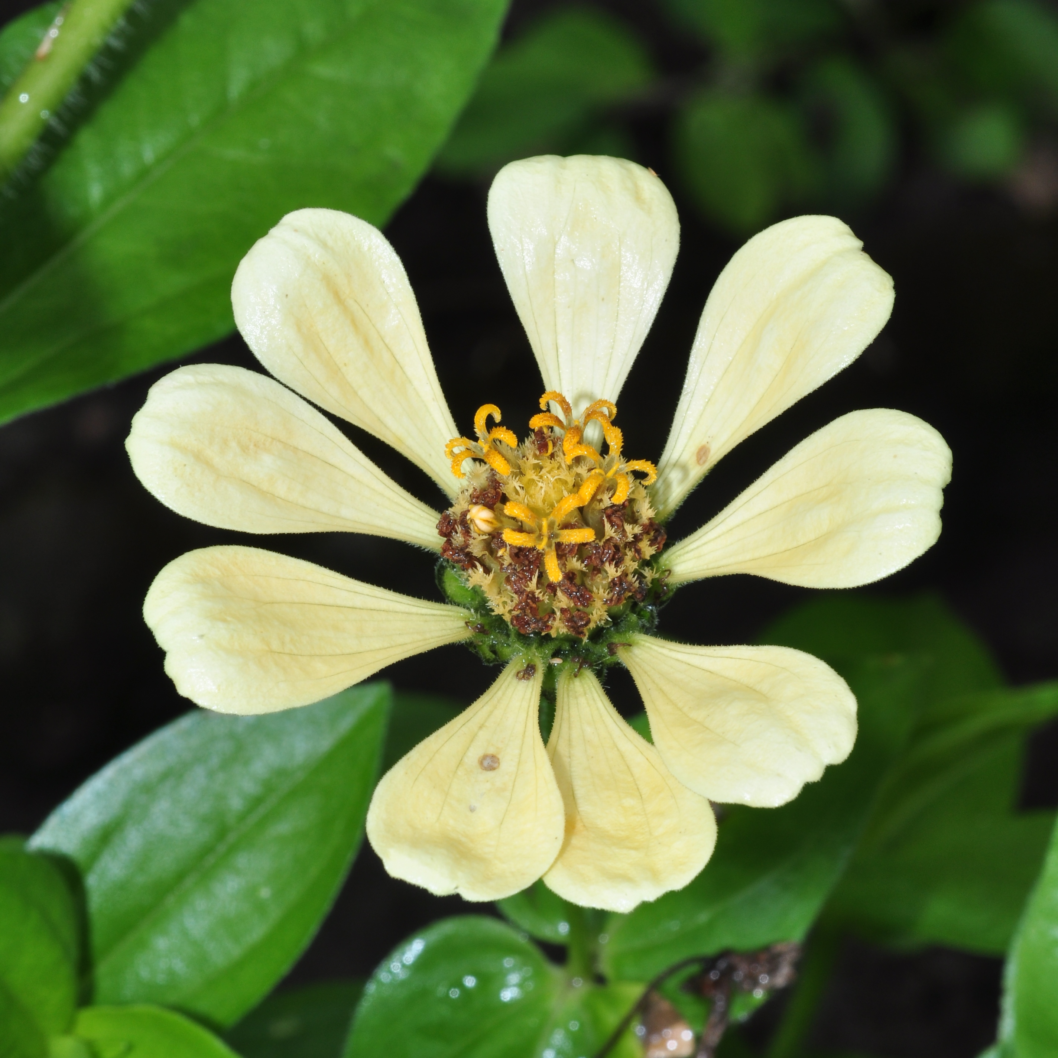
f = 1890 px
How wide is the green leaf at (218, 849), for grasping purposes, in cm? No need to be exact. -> approx. 2 cm
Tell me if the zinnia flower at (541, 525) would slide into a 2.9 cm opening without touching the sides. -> no
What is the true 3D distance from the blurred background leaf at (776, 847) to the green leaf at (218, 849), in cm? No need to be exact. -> approx. 4 cm
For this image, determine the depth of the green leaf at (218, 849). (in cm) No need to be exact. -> approx. 13 cm
